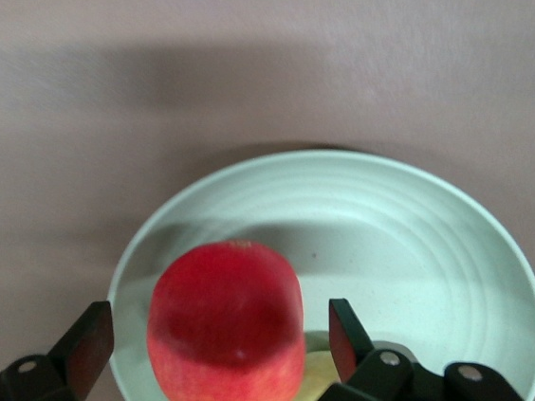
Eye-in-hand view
Camera distance of the fruit @ 227,320? Answer: 14.7cm
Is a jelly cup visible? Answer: No
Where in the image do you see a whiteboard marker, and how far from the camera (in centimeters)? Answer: No whiteboard marker visible
